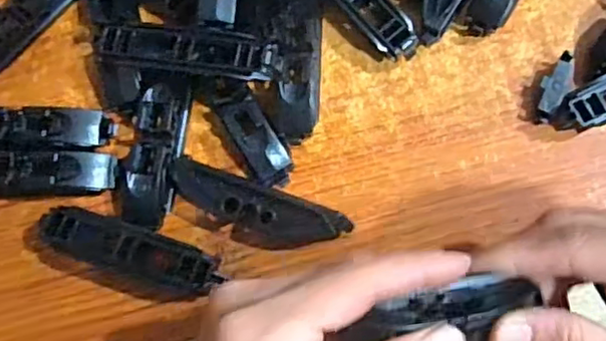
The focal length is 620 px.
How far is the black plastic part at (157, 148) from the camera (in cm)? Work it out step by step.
Opposite edges: (166, 83), (138, 225)
Actual size ≈ 6.5 cm
Size in pixels = √((166 - 138)² + (225 - 83)²) = 145 px
Distance = focal length × actual size / size in pixels = 620 × 6.5 / 145 = 27.8 cm
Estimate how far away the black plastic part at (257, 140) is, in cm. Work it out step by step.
Opposite edges: (226, 98), (282, 184)
Actual size ≈ 4.6 cm
Size in pixels = √((282 - 226)² + (184 - 98)²) = 103 px
Distance = focal length × actual size / size in pixels = 620 × 4.6 / 103 = 27.7 cm
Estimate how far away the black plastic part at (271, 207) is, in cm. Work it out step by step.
Opposite edges: (171, 167), (350, 233)
Actual size ≈ 8.3 cm
Size in pixels = √((350 - 171)² + (233 - 167)²) = 191 px
Distance = focal length × actual size / size in pixels = 620 × 8.3 / 191 = 26.9 cm
